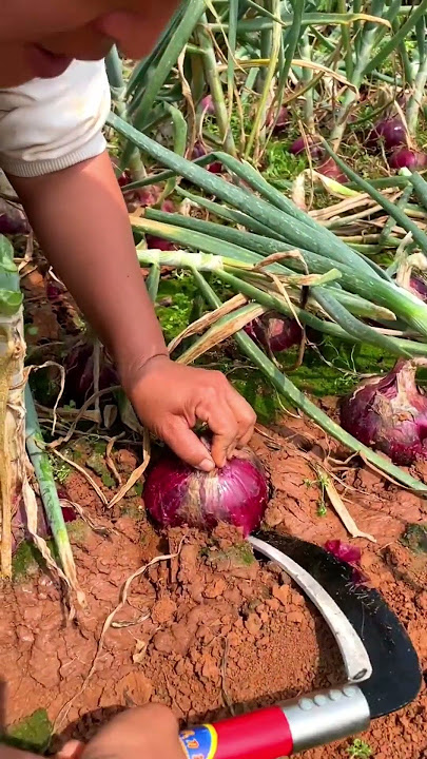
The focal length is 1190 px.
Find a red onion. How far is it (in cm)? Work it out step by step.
Pixel: (207, 493)
Edges: (143, 493), (268, 492)
Span in the image = √((268 − 143)² + (493 − 492)²) = 125 px
True span ≈ 9.7 cm
Depth = focal length × true span ÷ span in the image = 1190 × 9.7 ÷ 125 = 92.3 cm
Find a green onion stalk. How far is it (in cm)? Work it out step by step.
Pixel: (49, 501)
Edges: (25, 387), (80, 604)
Span in the image = √((80 − 25)² + (604 − 387)²) = 224 px
True span ≈ 17.0 cm
Depth = focal length × true span ÷ span in the image = 1190 × 17.0 ÷ 224 = 90.3 cm
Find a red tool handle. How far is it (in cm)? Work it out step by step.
Pixel: (282, 727)
Edges: (185, 748), (368, 706)
Span in the image = √((368 − 185)² + (748 − 706)²) = 188 px
True span ≈ 12.1 cm
Depth = focal length × true span ÷ span in the image = 1190 × 12.1 ÷ 188 = 76.6 cm
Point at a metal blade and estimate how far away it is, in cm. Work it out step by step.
Pixel: (365, 622)
Edges: (276, 533), (413, 698)
Span in the image = √((413 − 276)² + (698 − 533)²) = 214 px
True span ≈ 15.3 cm
Depth = focal length × true span ÷ span in the image = 1190 × 15.3 ÷ 214 = 85.1 cm
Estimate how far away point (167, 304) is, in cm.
120.7
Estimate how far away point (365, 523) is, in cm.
97.2
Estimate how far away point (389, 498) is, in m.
0.99
